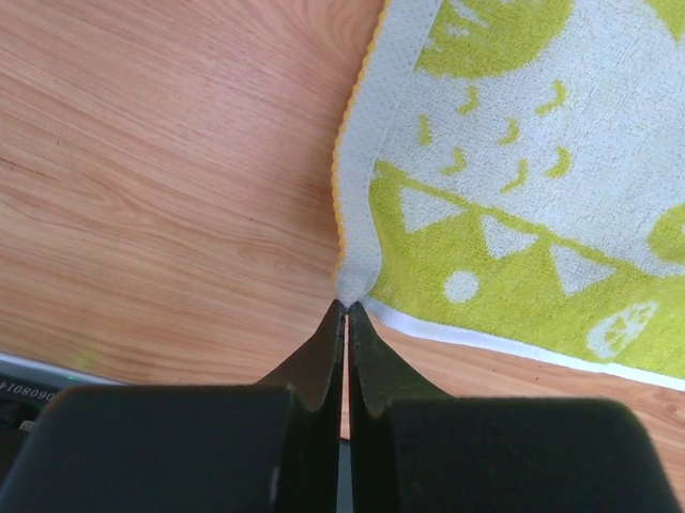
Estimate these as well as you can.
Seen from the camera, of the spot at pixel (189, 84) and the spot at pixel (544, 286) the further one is the spot at pixel (544, 286).
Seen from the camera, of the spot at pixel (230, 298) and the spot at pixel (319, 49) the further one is the spot at pixel (230, 298).
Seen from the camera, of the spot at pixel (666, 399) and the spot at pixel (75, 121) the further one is the spot at pixel (666, 399).
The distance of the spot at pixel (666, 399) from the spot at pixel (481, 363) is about 0.101 m.
